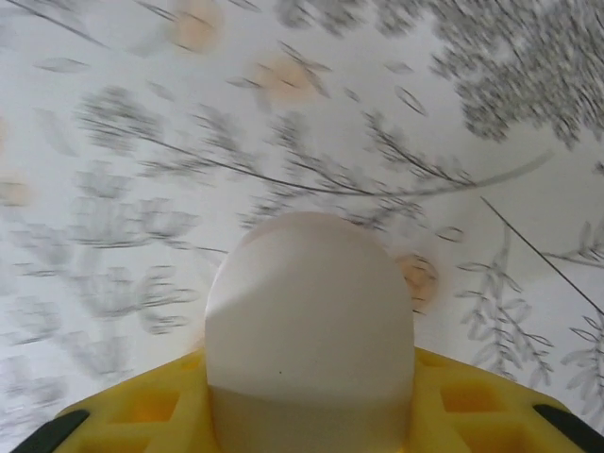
In camera coordinates, the charging case at (307, 302) has a depth of 65 mm.
Depth comparison of point (489, 353) and point (260, 385): the farther is point (489, 353).
The distance from the camera to point (459, 337) is 109 mm.
Depth-wise, point (73, 38) exceeds point (260, 301) by 36 mm.
From where the picture was taken, point (545, 71) is about 99 mm away.
The vector from point (489, 353) to the charging case at (307, 302) has a length of 75 mm.
A string stretched from point (589, 287) to point (260, 301) would measure 100 mm.
Point (589, 287) sits 106 mm from the camera.
